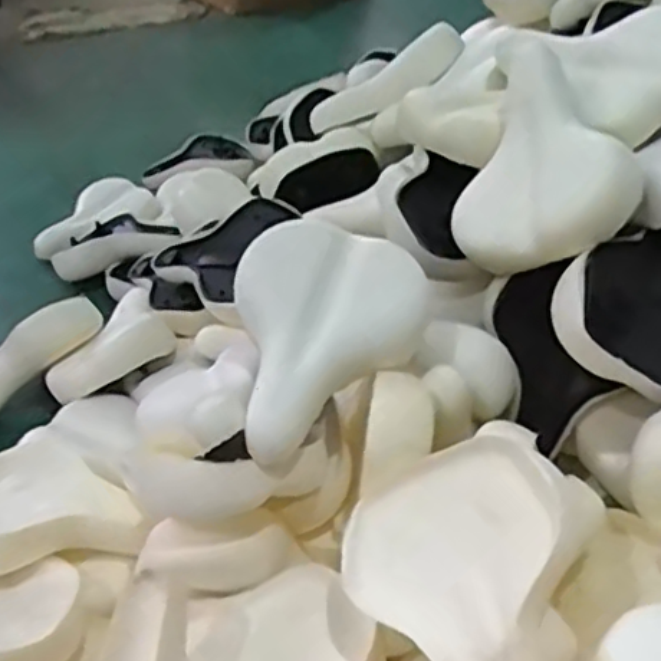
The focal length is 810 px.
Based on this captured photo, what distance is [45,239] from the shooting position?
1.538m

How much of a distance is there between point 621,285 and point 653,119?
193 mm

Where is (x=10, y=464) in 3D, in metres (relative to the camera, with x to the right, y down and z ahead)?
(-0.383, 0.161, 0.938)

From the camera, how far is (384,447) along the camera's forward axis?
28.25 inches

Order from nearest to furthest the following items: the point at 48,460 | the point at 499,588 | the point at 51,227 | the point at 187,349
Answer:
the point at 499,588 < the point at 48,460 < the point at 187,349 < the point at 51,227

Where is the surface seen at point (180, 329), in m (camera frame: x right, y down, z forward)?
(-0.216, -0.001, 1.152)

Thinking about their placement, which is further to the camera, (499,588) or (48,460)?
(48,460)

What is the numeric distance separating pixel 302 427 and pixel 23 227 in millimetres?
1032

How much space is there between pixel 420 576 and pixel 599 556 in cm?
24.6

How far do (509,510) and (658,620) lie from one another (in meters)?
0.137

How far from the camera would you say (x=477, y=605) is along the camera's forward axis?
0.629m

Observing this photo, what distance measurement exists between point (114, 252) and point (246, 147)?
58.5 cm

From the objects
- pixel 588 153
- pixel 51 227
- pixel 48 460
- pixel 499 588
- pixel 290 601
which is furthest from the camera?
pixel 51 227

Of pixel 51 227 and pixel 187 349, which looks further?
pixel 51 227

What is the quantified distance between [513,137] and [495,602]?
504 mm

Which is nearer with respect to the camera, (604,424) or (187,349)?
(604,424)

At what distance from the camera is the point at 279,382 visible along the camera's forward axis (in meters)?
0.742

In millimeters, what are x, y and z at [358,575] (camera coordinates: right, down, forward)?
(24, 209, 685)

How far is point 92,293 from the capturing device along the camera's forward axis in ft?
4.687

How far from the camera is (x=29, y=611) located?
30.03 inches

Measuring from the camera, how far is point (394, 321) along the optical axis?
797 mm

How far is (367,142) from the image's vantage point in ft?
4.207

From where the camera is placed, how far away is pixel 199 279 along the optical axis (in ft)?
3.752
